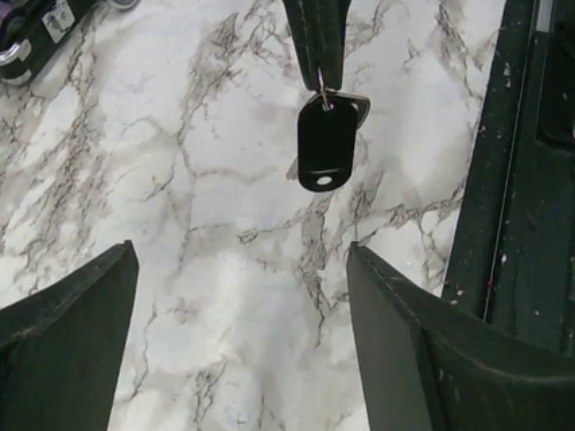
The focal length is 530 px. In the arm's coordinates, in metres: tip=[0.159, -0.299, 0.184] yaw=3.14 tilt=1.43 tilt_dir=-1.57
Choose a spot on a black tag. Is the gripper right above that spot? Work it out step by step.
Black tag: at (327, 132)
Going straight down, the gripper lands at: (261, 387)
Gap right in the picture ≈ 0.029 m
Gap up in the picture ≈ 0.059 m
Picture right, in the arm's axes = (cos(yaw), sin(yaw)) = (cos(3.14), sin(3.14)) = (-1.000, 0.002)
Picture up, in the arm's axes = (-sin(yaw), cos(yaw)) = (-0.002, -1.000)
Move = gap right × picture right + gap up × picture up = 0.029 × (-1.000, 0.002) + 0.059 × (-0.002, -1.000) = (-0.029, -0.059) m
New position = tip + move = (0.159, -0.299) + (-0.029, -0.059) = (0.130, -0.358) m
Length of the move = √((-0.029)² + (-0.059)²) = 0.066 m
Lined up (within 0.02 m)? 0.066 ≥ 0.02, so no
